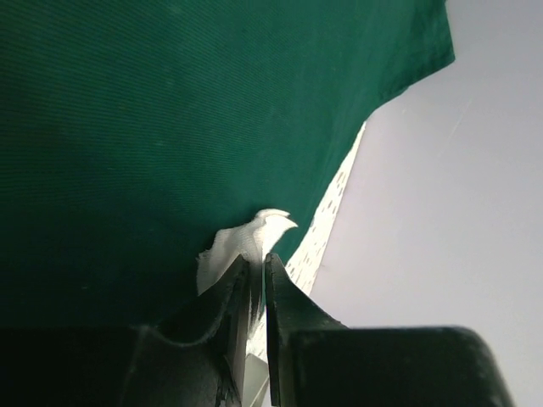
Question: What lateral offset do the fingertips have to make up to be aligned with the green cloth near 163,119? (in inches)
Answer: 0.8 in to the left

